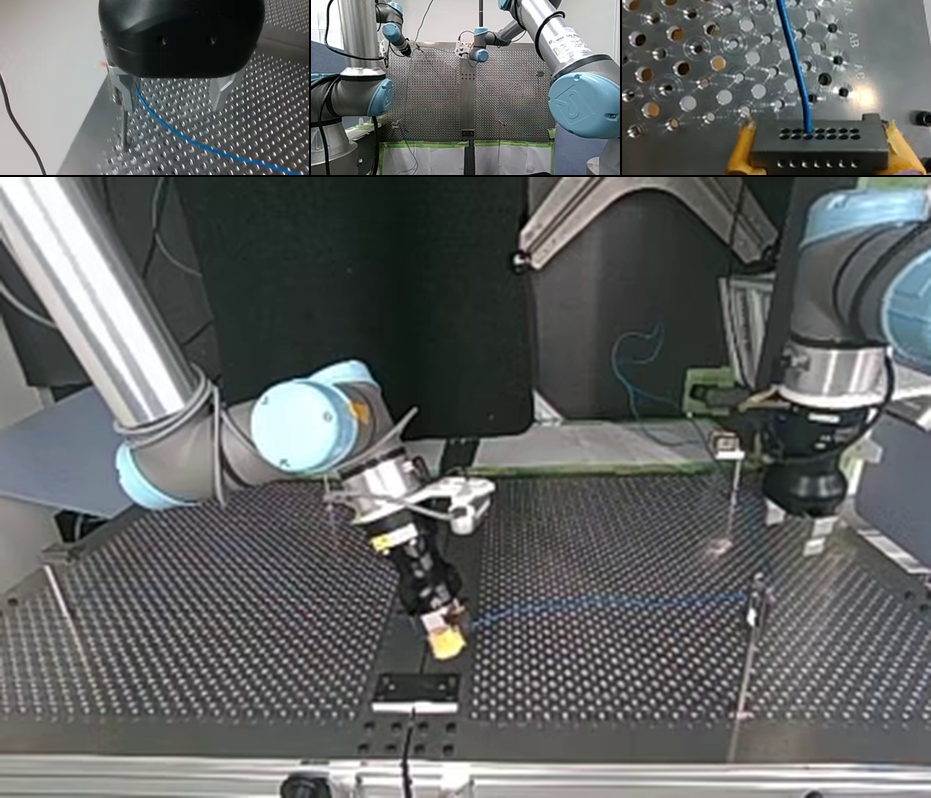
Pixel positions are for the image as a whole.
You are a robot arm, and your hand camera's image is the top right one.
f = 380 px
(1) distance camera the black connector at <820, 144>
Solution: Approx. 4.5 in.
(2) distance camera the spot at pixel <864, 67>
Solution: Approx. 9.1 in.
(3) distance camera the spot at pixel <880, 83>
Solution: Approx. 9.2 in.
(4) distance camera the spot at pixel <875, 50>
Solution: Approx. 9.1 in.
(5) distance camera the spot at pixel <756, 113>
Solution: Approx. 8.9 in.
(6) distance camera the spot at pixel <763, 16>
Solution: Approx. 8.9 in.
